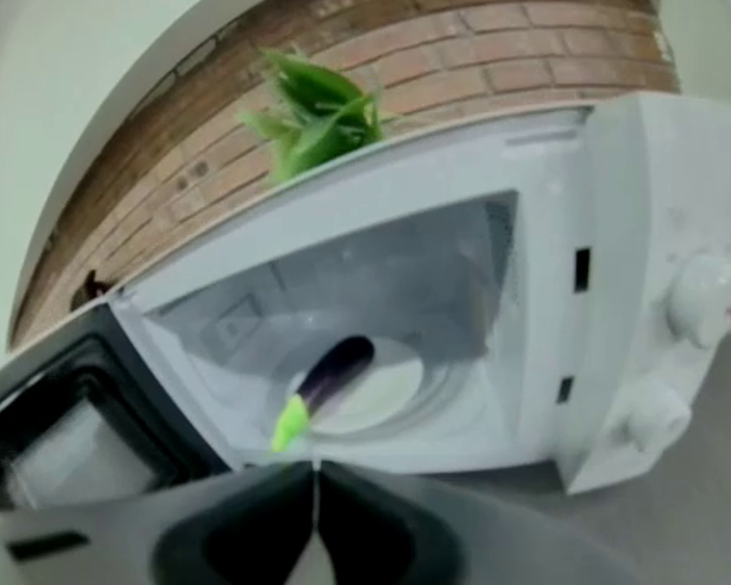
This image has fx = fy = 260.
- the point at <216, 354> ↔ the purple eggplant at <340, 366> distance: 15 centimetres
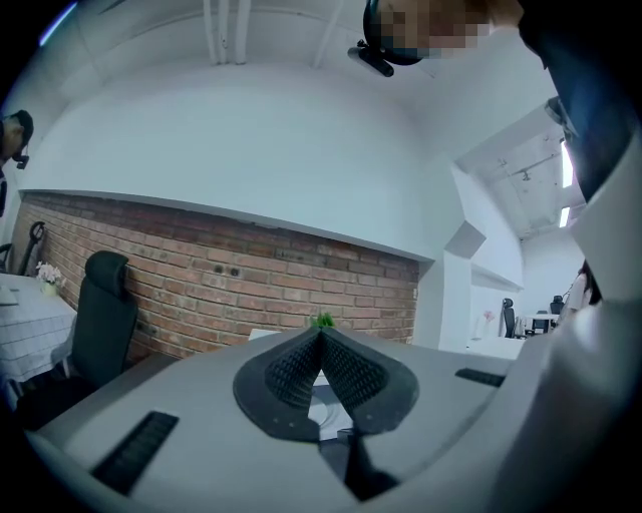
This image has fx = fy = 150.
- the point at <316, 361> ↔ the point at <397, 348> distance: 6 centimetres
